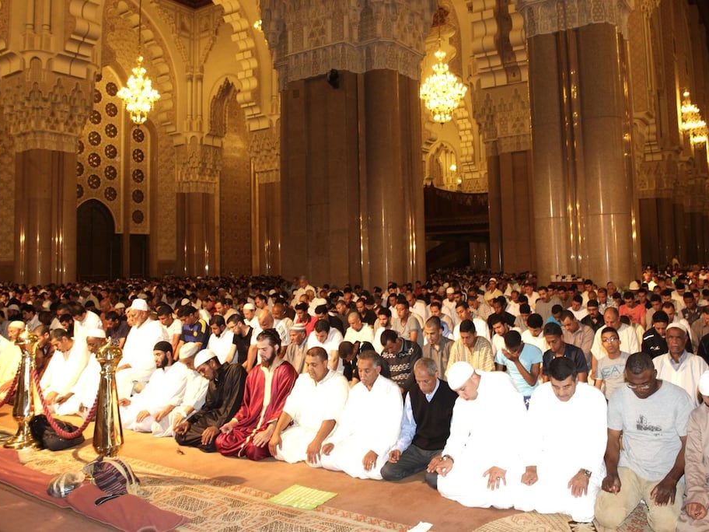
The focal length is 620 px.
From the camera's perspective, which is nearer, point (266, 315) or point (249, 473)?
point (249, 473)

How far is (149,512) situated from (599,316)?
5.14 metres

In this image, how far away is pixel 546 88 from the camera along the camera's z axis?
10.3 meters

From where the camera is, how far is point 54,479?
13.3ft

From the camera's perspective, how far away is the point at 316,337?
6445mm

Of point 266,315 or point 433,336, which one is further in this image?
point 266,315

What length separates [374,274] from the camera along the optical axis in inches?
464

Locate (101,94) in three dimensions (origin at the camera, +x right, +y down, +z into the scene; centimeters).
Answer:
(-911, -618, 2278)

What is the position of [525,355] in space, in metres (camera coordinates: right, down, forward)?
(1.48, 0.77, 5.33)

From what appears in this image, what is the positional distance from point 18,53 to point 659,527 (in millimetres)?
15745

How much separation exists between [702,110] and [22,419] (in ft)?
98.8

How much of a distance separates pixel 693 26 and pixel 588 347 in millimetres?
25885

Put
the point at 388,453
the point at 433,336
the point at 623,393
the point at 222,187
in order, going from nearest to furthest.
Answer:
the point at 623,393, the point at 388,453, the point at 433,336, the point at 222,187

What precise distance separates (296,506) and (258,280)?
40.3 ft

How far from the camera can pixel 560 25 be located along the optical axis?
10.2 m

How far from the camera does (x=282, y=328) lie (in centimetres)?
740

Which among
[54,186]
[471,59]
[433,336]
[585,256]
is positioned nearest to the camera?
[433,336]

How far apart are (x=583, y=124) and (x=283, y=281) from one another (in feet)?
21.0

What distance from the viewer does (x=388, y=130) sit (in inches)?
474

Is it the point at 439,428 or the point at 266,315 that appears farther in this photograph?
the point at 266,315

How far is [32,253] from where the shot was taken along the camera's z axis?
47.9 feet

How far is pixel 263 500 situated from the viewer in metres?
3.99

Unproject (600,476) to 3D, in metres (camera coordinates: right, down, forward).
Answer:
(1.49, 1.27, 3.72)
